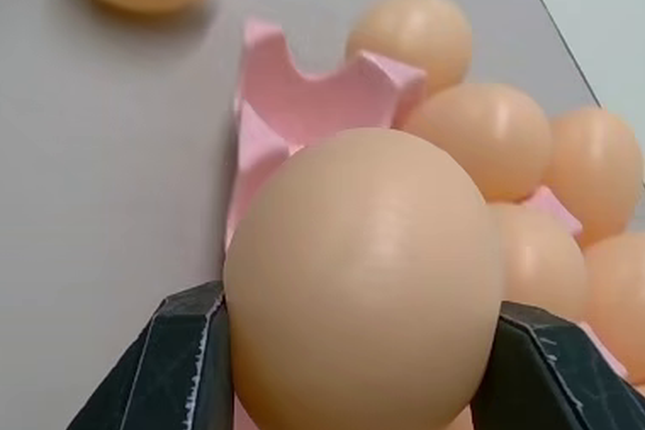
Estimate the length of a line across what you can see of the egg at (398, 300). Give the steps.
True span ≈ 3.6 cm
Edge pixels: (228, 300), (499, 300)
Span in the image = 499 - 228 = 271 px
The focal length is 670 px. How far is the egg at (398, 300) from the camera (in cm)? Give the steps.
Depth = focal length * true span / span in the image = 670 * 3.6 / 271 = 8.9 cm
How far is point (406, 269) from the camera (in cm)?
8.2
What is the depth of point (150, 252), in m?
0.17
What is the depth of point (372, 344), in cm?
8.1
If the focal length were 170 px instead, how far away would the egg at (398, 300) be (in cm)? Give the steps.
Depth = focal length * true span / span in the image = 170 * 3.6 / 271 = 2.3 cm
